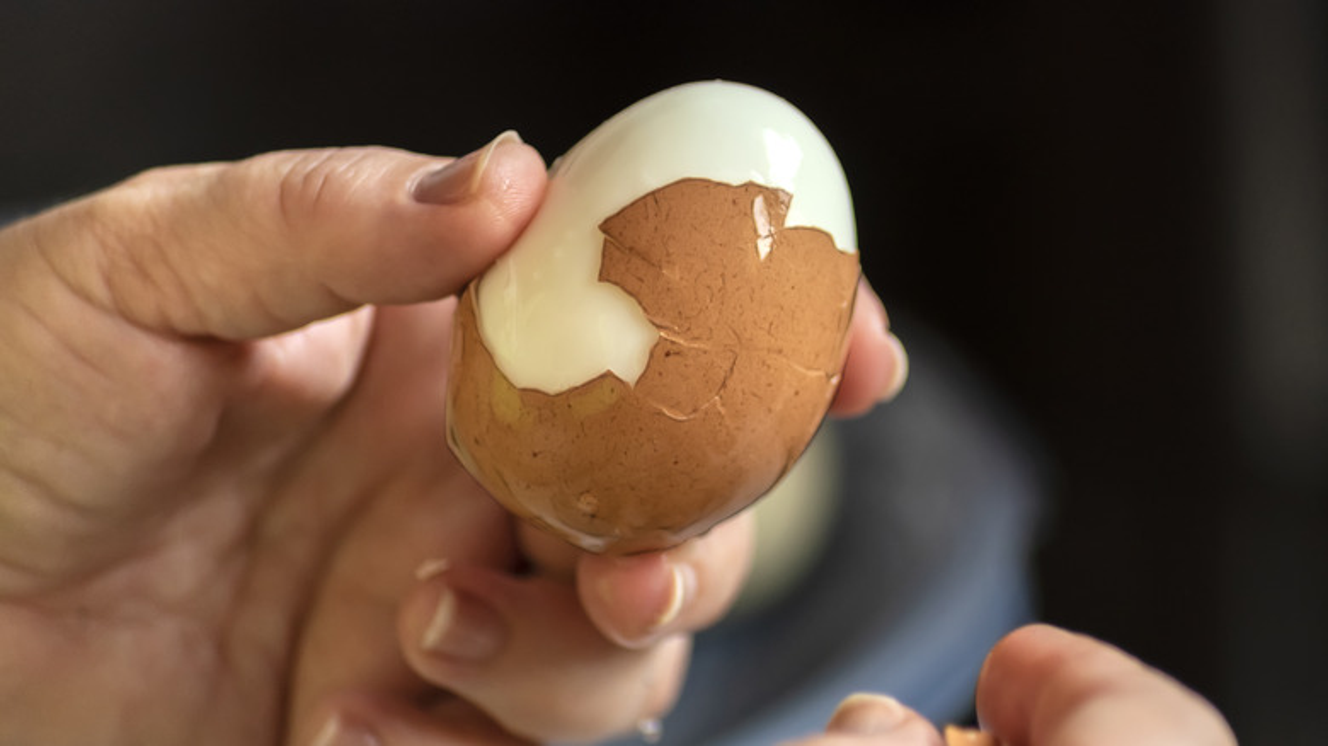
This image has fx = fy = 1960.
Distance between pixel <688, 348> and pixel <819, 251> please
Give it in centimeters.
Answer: Straight-line distance, pixel <688, 348> to pixel <819, 251>: 2.0 cm.
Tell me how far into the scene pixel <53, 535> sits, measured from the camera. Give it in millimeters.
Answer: In camera coordinates, pixel <53, 535> has a depth of 263 mm.
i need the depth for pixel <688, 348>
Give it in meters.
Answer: The estimated depth of pixel <688, 348> from the camera is 0.218 m.
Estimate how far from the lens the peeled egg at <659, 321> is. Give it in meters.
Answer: Looking through the camera, the peeled egg at <659, 321> is about 0.218 m away.
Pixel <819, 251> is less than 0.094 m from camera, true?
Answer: no
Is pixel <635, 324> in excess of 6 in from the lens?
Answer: yes
